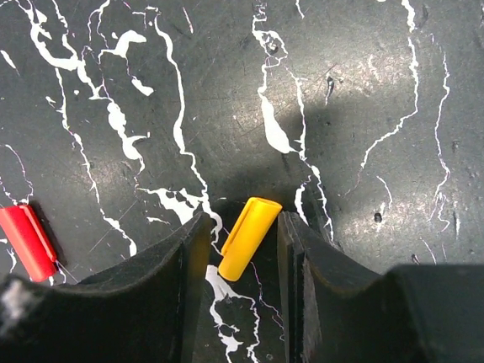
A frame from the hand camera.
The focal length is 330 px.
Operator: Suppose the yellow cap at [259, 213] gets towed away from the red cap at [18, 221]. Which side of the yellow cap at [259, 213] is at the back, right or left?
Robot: left
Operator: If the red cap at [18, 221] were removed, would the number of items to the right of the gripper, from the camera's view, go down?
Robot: no
